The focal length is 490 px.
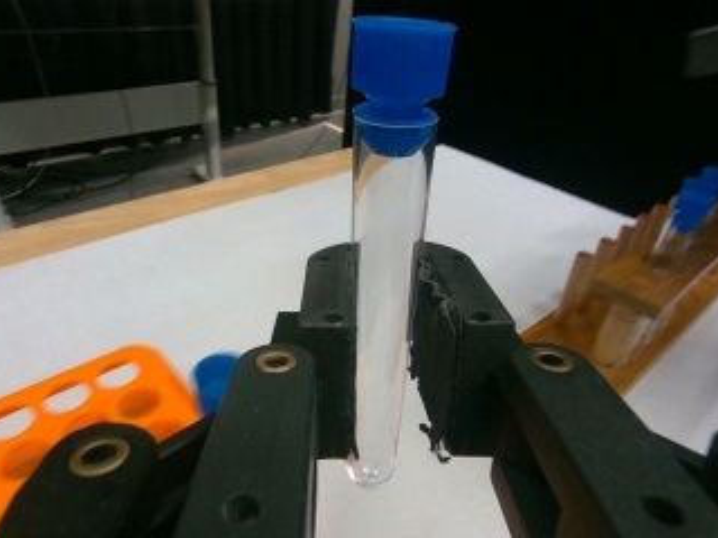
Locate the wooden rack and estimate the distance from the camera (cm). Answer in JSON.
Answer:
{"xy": [647, 292], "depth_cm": 25.3}

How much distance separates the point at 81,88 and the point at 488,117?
1.495 m

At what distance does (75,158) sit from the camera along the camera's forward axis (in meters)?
2.001

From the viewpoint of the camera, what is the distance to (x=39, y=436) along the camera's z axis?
0.189 m

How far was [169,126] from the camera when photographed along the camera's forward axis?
5.742 feet

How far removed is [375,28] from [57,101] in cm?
176.3

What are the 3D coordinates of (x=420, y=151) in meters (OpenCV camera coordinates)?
(0.009, -0.017, 0.070)

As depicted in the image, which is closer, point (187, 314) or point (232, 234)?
point (187, 314)

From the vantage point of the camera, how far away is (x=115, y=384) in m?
0.275

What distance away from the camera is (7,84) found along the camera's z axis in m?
1.572

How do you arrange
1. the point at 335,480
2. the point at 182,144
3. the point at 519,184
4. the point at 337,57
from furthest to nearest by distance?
1. the point at 337,57
2. the point at 182,144
3. the point at 519,184
4. the point at 335,480

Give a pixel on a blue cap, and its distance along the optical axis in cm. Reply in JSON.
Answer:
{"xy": [402, 68], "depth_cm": 6.3}

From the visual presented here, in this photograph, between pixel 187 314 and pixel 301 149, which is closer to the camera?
pixel 187 314

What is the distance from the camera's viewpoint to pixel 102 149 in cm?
206.6

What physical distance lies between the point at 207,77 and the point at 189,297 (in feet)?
5.125

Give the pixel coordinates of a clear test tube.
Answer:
[389,279]

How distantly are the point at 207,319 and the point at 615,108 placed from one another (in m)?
0.909

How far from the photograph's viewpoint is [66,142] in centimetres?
154.7

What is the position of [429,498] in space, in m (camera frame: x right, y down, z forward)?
(0.034, 0.112, 0.238)

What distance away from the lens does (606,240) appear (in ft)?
1.073
